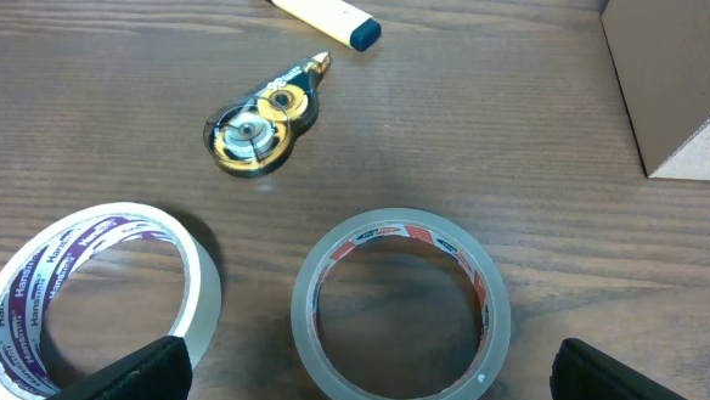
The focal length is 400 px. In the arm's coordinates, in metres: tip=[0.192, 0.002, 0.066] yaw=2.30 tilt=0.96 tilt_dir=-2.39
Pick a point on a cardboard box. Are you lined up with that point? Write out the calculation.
Cardboard box: at (678, 40)
Going straight down, the gripper lands at: (369, 388)
Error right in the picture ≈ 0.147 m
Error up in the picture ≈ 0.150 m
Picture right, in the arm's axes = (cos(yaw), sin(yaw)) = (cos(2.30), sin(2.30)) = (-0.666, 0.746)
Picture up, in the arm's axes = (-sin(yaw), cos(yaw)) = (-0.746, -0.666)
Move = error right × picture right + error up × picture up = 0.147 × (-0.666, 0.746) + 0.150 × (-0.746, -0.666) = (-0.210, 0.010) m
New position = tip + move = (0.192, 0.002) + (-0.210, 0.010) = (-0.018, 0.012) m
Length of the move = √((-0.210)² + 0.010²) = 0.210 m
Lined up (within 0.02 m)? 0.210 ≥ 0.02, so no
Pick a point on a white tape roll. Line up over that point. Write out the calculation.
White tape roll: at (404, 223)
Going straight down, the gripper lands at: (369, 388)
Error right in the picture ≈ 0.016 m
Error up in the picture ≈ 0.072 m
Picture right, in the arm's axes = (cos(yaw), sin(yaw)) = (cos(2.30), sin(2.30)) = (-0.666, 0.746)
Picture up, in the arm's axes = (-sin(yaw), cos(yaw)) = (-0.746, -0.666)
Move = error right × picture right + error up × picture up = 0.016 × (-0.666, 0.746) + 0.072 × (-0.746, -0.666) = (-0.064, -0.036) m
New position = tip + move = (0.192, 0.002) + (-0.064, -0.036) = (0.128, -0.034) m
Length of the move = √((-0.064)² + (-0.036)²) = 0.073 m
Lined up before the move (within 0.02 m)? 0.073 ≥ 0.02, so no
